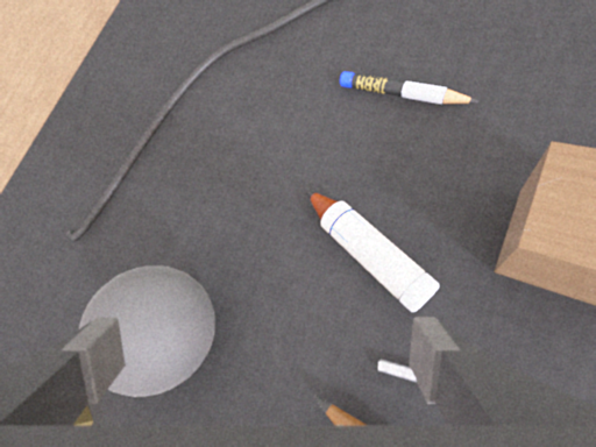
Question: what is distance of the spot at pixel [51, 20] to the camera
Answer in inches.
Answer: About 81.5 in.

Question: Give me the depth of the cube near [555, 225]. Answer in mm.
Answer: It's 121 mm away.

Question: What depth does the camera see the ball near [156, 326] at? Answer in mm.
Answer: Estimated at 152 mm.

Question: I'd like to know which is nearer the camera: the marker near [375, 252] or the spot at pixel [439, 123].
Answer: The marker near [375, 252], by the look of it.

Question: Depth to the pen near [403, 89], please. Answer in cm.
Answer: Approximately 20.6 cm.

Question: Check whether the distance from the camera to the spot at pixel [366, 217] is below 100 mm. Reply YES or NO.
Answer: NO

